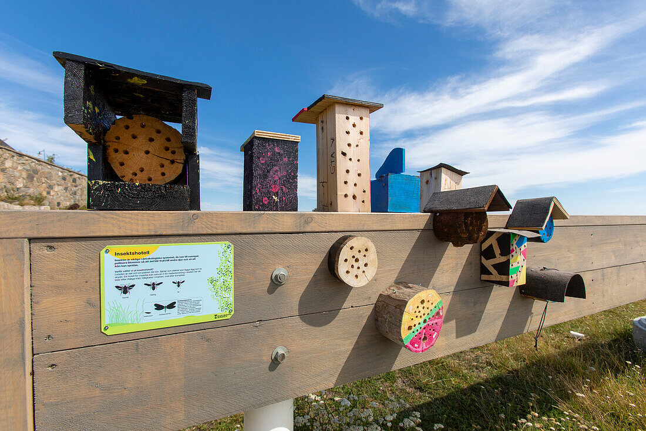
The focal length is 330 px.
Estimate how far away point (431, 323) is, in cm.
85.9
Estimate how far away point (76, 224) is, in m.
0.624
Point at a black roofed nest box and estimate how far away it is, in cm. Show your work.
Position in the image: (135, 135)
Edge pixels: (70, 53), (181, 209)
Apparent size = √((181 − 70)² + (209 − 53)²) = 191 px
Real size ≈ 45.7 cm
Distance from the camera = focal length × real size ÷ apparent size = 330 × 45.7 ÷ 191 = 79.0 cm
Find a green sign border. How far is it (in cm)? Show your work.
Position in the image: (160, 322)
Edge pixels: (101, 308), (233, 290)
Apparent size = √((233 − 101)² + (308 − 290)²) = 133 px
Real size ≈ 27.1 cm
Distance from the camera = focal length × real size ÷ apparent size = 330 × 27.1 ÷ 133 = 67.2 cm
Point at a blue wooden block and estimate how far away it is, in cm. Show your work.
Position in the image: (394, 193)
Edge pixels: (370, 196), (419, 191)
Apparent size = √((419 − 370)² + (196 − 191)²) = 49 px
Real size ≈ 17.2 cm
Distance from the camera = focal length × real size ÷ apparent size = 330 × 17.2 ÷ 49 = 115.8 cm
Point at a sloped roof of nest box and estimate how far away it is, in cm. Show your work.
Position in the image: (137, 89)
Edge pixels: (52, 53), (210, 97)
Apparent size = √((210 − 52)² + (97 − 53)²) = 164 px
Real size ≈ 40.5 cm
Distance from the camera = focal length × real size ÷ apparent size = 330 × 40.5 ÷ 164 = 81.5 cm
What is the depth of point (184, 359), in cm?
70.7
